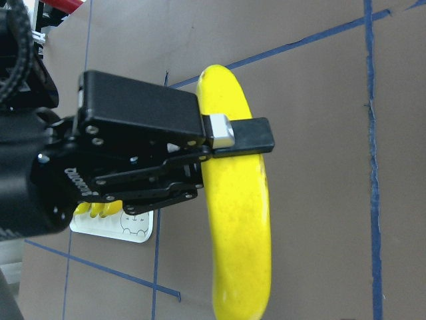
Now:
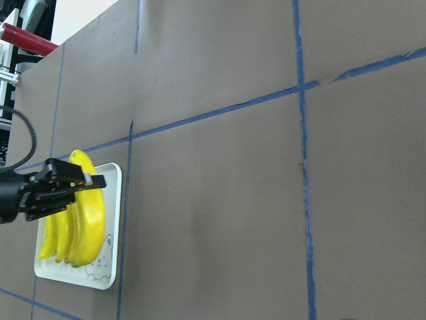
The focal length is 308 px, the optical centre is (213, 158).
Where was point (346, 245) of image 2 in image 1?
out of view
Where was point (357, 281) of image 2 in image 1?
out of view
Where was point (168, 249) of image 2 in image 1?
hidden
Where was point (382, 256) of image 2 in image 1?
out of view
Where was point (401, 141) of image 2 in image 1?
out of view
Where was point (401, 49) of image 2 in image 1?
out of view
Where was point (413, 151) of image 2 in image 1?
out of view
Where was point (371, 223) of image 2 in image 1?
out of view
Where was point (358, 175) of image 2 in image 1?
out of view
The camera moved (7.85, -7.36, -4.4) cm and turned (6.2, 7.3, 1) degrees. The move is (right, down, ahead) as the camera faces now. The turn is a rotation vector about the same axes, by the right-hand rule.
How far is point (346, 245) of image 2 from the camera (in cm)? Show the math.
Same point in image 1: out of view, so can't triangulate
Depth by eye ≈ 35.6 cm
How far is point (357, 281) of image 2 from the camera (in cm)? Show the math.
Same point in image 1: out of view, so can't triangulate
Depth by eye ≈ 34.3 cm
